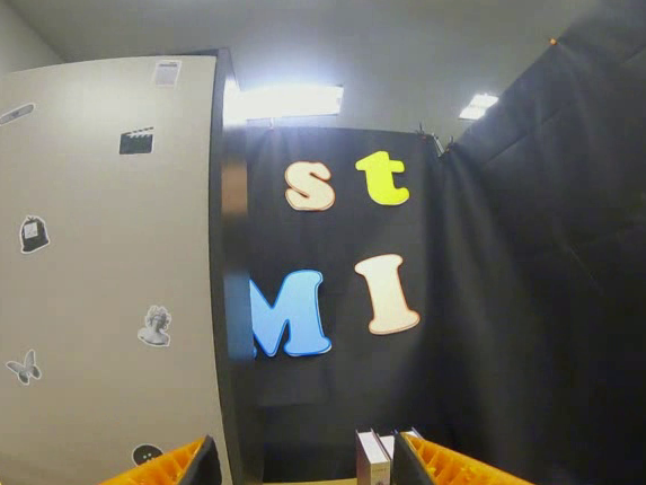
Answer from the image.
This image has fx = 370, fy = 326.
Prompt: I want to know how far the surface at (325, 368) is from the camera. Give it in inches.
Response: About 38.2in.

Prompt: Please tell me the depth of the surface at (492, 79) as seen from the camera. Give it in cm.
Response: 216.0cm.

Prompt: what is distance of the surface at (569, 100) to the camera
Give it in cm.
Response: About 65.8cm.

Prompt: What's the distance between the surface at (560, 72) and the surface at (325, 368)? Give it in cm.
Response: Just about 112.9cm.

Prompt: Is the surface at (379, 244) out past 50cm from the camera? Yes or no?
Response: yes

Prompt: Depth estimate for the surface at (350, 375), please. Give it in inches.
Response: Looks like 37.9in.

